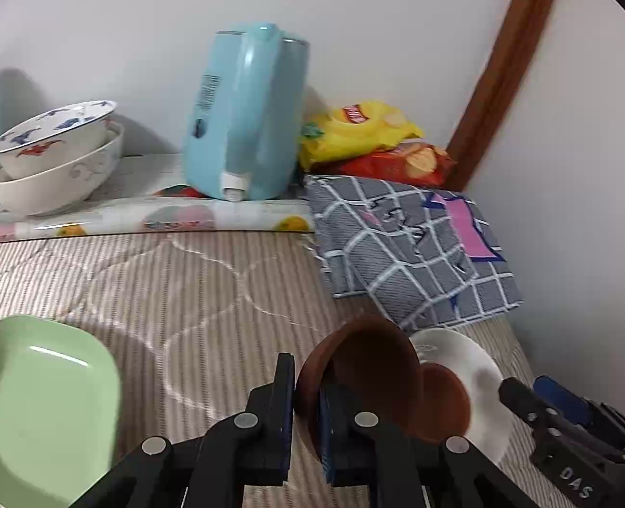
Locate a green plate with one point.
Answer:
(37, 414)

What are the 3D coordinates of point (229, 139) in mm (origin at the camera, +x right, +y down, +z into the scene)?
(-70, -100, 234)

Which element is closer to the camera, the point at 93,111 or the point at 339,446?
the point at 339,446

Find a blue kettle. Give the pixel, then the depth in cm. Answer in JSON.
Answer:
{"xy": [245, 115], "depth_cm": 22.0}

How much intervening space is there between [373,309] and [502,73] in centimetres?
51.4

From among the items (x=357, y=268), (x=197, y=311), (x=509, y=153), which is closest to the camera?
(x=197, y=311)

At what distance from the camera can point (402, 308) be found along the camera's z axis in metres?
0.23

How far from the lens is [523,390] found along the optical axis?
0.13 metres

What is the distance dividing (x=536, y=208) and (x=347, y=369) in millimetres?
485

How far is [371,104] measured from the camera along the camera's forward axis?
40.1cm

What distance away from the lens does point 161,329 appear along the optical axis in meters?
0.21

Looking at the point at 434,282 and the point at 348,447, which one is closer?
the point at 348,447

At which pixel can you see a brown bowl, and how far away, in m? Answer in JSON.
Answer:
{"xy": [371, 376], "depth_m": 0.131}

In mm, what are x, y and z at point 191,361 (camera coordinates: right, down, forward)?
(-93, 80, 203)

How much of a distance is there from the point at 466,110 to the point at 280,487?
653 millimetres

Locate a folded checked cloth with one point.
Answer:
(408, 251)

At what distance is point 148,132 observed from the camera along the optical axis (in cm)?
37.9

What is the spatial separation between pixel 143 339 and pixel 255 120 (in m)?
0.20

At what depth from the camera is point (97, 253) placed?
24.3 centimetres

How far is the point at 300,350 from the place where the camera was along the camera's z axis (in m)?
0.24

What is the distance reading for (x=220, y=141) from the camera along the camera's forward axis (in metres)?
0.28
